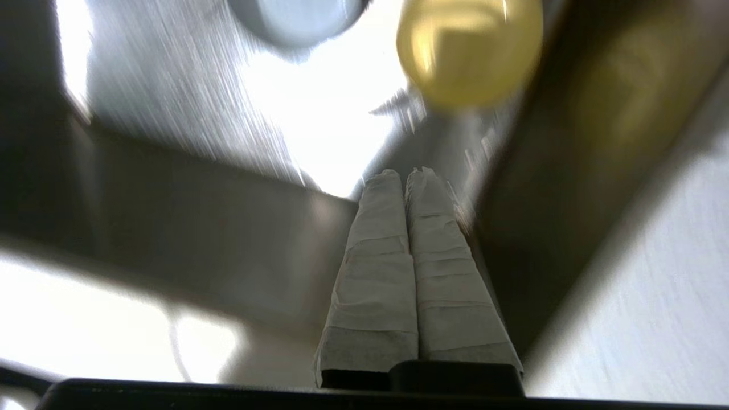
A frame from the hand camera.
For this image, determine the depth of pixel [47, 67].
346mm

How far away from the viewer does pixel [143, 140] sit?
371mm

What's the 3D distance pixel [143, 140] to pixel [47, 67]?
103mm

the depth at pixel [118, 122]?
366mm

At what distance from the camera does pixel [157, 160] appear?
376mm

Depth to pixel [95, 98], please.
358mm

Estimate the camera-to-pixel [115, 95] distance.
360mm

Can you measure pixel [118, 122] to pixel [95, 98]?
29mm

